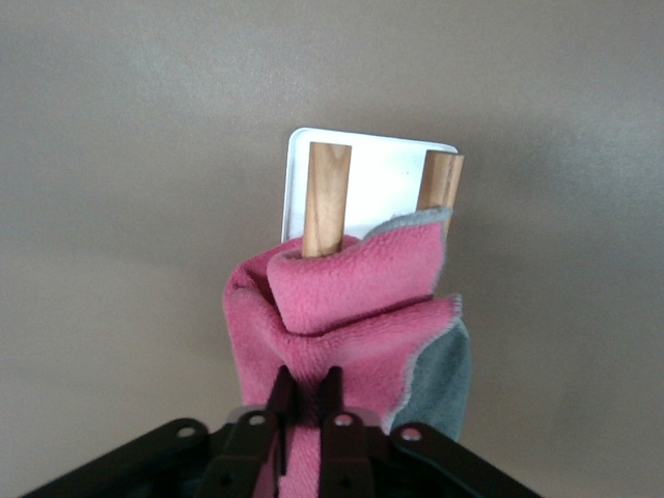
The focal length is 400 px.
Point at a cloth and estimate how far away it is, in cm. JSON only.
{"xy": [358, 310], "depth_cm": 14.7}
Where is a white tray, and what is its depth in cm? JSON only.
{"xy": [386, 165], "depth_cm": 25.5}
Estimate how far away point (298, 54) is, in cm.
24.3
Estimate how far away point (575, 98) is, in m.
0.239
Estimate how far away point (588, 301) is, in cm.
27.9
